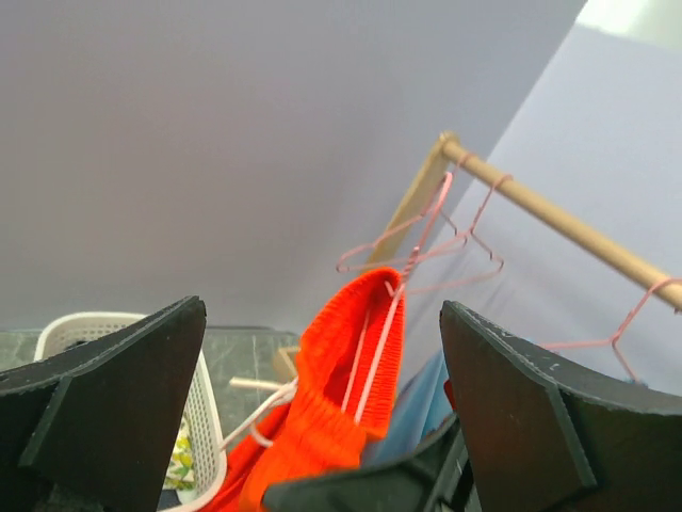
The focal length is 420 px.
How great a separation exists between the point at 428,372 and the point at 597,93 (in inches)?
26.19

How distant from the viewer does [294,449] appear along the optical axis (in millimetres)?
247

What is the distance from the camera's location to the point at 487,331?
11.0 centimetres

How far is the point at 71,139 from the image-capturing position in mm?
578

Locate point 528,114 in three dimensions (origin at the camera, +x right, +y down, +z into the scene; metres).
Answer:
(0.409, -0.313, 0.899)

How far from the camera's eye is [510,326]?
0.867 metres

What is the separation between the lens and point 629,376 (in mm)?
686

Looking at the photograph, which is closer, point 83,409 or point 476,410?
point 83,409

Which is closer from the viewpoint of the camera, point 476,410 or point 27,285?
point 476,410

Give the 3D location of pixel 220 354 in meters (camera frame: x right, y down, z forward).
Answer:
(-0.248, 0.199, 0.865)

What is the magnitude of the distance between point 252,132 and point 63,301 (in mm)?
442

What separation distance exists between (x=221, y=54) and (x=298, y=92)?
5.40 inches

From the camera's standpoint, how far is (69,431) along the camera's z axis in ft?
0.246

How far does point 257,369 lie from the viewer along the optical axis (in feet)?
2.877

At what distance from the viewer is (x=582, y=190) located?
0.792 metres

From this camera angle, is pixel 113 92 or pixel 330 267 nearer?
pixel 113 92

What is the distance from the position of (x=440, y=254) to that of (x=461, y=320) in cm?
93.1
